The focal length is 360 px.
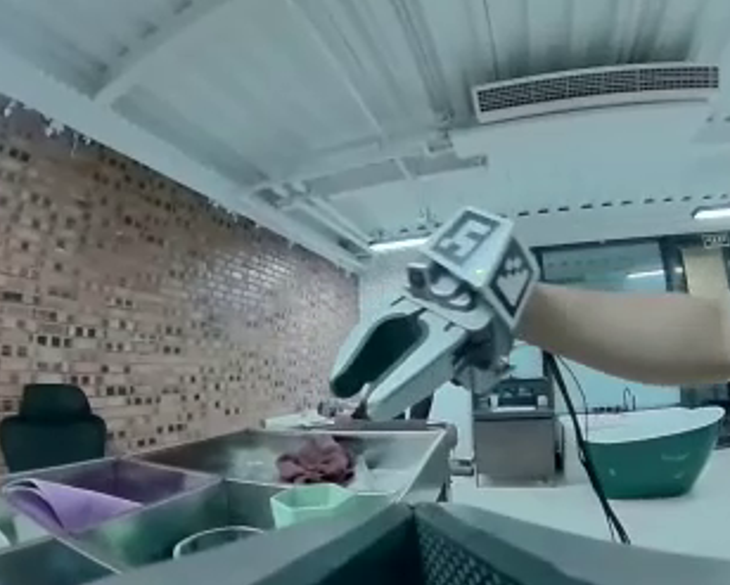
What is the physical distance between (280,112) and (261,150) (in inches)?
32.30

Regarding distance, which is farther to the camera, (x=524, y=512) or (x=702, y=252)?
(x=702, y=252)

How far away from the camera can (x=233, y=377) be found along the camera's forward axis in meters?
4.518

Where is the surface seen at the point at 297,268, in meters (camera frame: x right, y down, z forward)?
(-1.163, -0.412, 6.226)

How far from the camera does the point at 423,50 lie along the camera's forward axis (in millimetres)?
3159

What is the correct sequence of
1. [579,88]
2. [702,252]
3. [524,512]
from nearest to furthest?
1. [579,88]
2. [524,512]
3. [702,252]

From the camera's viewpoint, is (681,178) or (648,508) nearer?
(648,508)

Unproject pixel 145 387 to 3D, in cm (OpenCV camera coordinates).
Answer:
(-222.8, 91.2, 335.9)

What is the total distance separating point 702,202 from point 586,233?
2462mm

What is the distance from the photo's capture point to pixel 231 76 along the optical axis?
337.3cm

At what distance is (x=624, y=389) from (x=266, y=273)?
23.253 ft

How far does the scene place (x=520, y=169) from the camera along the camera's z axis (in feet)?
16.509

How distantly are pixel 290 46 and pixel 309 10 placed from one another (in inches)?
16.70

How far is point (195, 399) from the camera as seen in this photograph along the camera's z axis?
3.895m

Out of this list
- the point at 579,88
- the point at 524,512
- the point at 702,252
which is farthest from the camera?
the point at 702,252

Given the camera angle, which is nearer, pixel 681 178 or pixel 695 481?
pixel 695 481

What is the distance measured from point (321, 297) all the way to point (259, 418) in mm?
2696

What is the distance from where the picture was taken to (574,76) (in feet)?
8.726

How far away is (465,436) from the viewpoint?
21.127ft

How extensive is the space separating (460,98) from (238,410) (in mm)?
4677

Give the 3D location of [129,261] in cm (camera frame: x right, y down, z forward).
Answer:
(-238.9, -33.2, 341.9)

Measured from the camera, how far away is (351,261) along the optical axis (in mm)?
7759

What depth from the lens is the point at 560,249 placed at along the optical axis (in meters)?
7.013
